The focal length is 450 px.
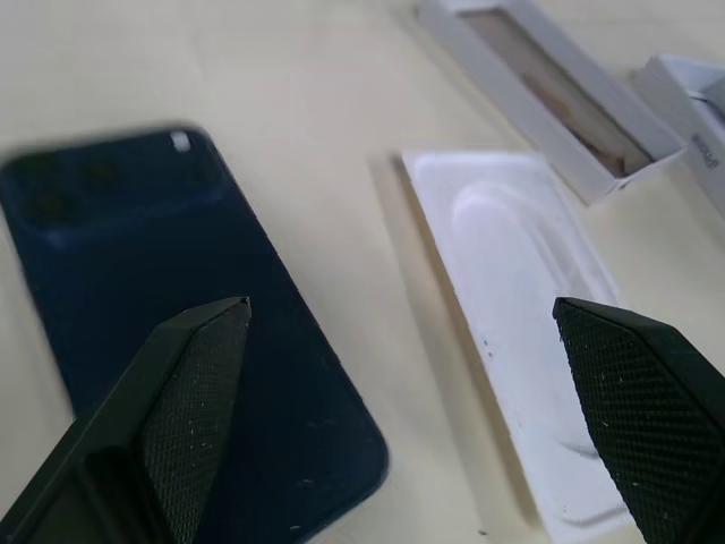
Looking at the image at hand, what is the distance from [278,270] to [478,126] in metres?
0.17

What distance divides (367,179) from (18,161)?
133 millimetres

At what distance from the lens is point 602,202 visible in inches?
10.36

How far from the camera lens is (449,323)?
0.594 ft

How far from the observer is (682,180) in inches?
12.21

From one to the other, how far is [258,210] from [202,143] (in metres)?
0.04

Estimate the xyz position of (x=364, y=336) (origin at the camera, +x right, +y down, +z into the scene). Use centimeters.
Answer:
(0.1, 2.3, 16.7)

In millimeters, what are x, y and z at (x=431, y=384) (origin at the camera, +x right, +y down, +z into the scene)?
(25, 41, 165)

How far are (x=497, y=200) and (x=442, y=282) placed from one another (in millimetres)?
68

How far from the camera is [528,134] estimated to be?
0.879ft

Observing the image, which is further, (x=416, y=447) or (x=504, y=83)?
(x=504, y=83)

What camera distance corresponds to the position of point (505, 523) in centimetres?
14.8

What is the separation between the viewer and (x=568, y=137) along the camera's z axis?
25.3 cm

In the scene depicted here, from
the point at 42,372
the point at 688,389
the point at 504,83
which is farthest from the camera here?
the point at 504,83

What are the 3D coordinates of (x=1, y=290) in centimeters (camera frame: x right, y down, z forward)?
(-11.0, 0.5, 13.5)

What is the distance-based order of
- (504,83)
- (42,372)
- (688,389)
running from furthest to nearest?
(504,83) > (42,372) > (688,389)

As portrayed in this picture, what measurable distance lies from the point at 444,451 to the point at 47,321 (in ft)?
0.43

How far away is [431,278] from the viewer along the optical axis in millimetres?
190

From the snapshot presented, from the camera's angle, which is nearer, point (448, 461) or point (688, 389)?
point (688, 389)

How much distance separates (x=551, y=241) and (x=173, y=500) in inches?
8.25

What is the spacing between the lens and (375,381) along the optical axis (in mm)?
159

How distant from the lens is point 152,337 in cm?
7.2

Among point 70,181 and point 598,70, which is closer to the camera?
point 70,181
